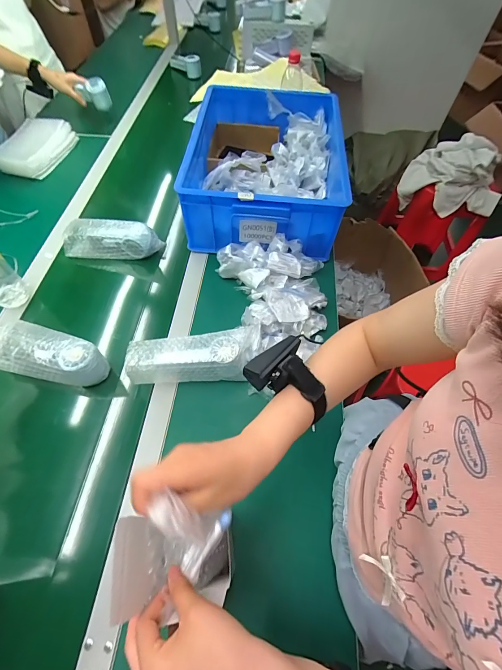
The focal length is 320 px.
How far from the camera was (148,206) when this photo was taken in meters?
1.55

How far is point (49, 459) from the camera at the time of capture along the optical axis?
840mm

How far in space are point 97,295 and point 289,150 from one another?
74.8 cm

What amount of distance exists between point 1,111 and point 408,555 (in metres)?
1.50

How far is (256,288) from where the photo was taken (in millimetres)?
645

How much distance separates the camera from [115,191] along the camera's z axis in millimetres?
1442

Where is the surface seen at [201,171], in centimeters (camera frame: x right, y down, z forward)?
(-12.1, -40.3, 78.8)

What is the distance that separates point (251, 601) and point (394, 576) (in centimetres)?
26.1

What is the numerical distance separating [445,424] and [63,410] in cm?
91.7

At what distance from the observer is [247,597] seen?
44.8 cm

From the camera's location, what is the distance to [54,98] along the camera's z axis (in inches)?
39.51

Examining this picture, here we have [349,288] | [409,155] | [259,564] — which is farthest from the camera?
[409,155]

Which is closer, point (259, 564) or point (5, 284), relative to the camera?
point (259, 564)

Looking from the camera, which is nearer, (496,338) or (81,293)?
(496,338)

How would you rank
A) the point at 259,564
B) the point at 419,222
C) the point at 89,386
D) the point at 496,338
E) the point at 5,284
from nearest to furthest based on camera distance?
the point at 496,338 → the point at 259,564 → the point at 89,386 → the point at 5,284 → the point at 419,222

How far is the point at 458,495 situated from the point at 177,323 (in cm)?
69.2

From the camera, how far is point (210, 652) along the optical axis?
0.23 m

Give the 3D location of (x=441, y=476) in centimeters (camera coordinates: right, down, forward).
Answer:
(13.1, 9.8, 22.0)

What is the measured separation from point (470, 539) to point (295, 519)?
378mm

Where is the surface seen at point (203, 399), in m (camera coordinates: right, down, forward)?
(-0.084, 0.113, 0.559)

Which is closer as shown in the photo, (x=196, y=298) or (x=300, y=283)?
(x=300, y=283)

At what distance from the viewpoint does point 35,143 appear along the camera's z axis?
0.86 m

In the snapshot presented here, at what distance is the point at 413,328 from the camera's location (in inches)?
12.41
